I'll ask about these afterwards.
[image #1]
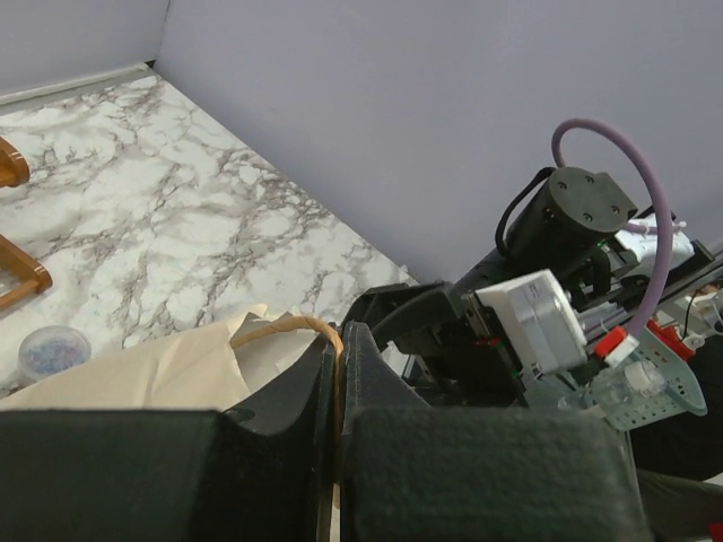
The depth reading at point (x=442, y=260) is 933 mm.
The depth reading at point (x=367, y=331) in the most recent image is 134 mm.
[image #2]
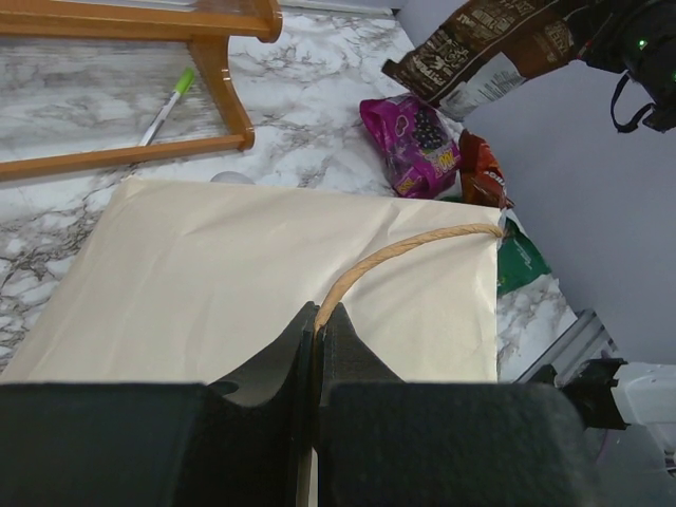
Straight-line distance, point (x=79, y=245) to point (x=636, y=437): 895 mm.
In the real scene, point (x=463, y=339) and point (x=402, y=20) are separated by 936 mm, point to point.
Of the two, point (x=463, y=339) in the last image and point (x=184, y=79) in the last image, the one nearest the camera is point (x=463, y=339) in the last image.
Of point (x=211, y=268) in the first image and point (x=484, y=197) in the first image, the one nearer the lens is point (x=211, y=268) in the first image.
